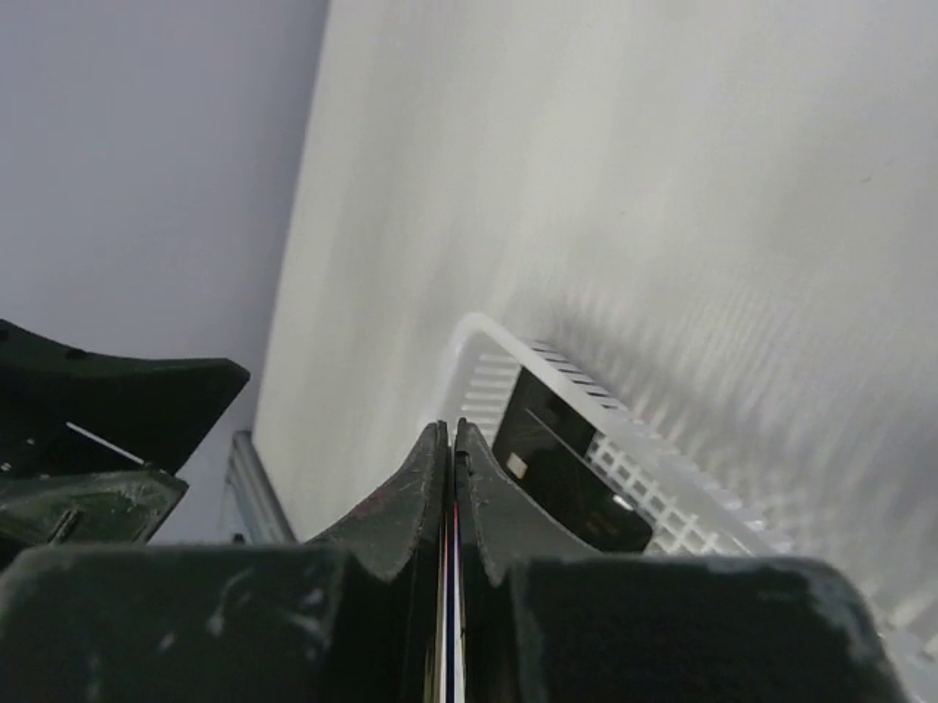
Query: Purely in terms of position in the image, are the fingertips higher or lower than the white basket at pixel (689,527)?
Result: higher
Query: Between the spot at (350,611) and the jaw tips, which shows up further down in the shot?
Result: the spot at (350,611)
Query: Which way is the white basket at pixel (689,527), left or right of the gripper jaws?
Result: right
